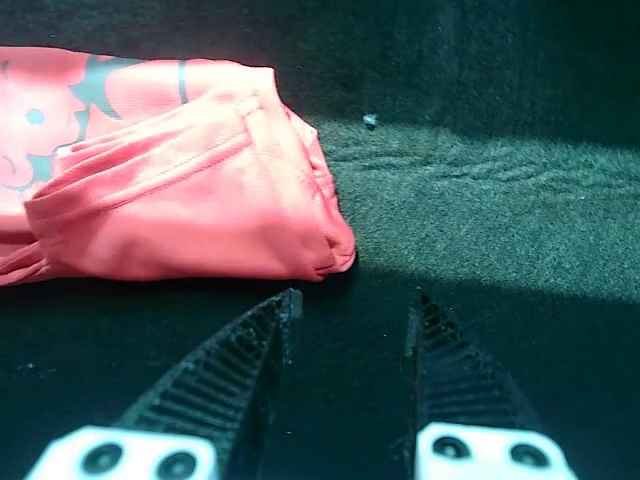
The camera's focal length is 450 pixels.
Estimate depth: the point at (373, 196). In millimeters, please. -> 260 mm
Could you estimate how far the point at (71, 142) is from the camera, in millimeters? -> 241 mm
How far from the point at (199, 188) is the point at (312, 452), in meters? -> 0.161 m
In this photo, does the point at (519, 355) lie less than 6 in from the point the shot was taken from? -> no
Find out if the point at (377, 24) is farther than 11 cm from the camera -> yes
